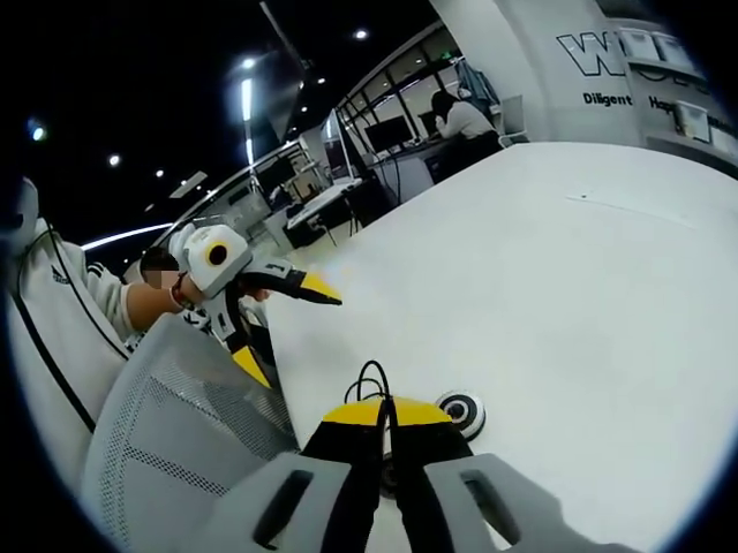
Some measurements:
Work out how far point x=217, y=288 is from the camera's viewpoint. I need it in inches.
9.2 in
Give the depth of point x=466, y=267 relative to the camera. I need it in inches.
12.8 in
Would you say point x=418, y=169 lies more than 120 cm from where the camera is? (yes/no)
Yes
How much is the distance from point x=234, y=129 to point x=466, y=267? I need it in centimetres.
455.4 cm
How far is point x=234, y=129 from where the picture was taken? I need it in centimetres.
301.6 cm
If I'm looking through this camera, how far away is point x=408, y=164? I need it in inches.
80.0 in
